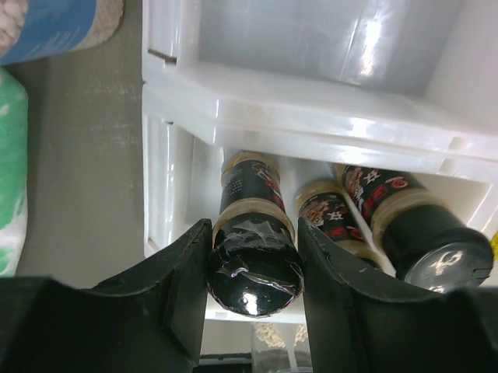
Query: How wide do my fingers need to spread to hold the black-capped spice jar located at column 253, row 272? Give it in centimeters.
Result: About 3.7 centimeters across.
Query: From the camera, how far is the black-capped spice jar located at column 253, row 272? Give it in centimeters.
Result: 11.8 centimeters or so.
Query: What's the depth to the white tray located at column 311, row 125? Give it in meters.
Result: Roughly 0.123 meters.
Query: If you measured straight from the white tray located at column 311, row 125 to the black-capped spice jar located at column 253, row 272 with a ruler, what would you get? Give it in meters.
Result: approx 0.063 meters
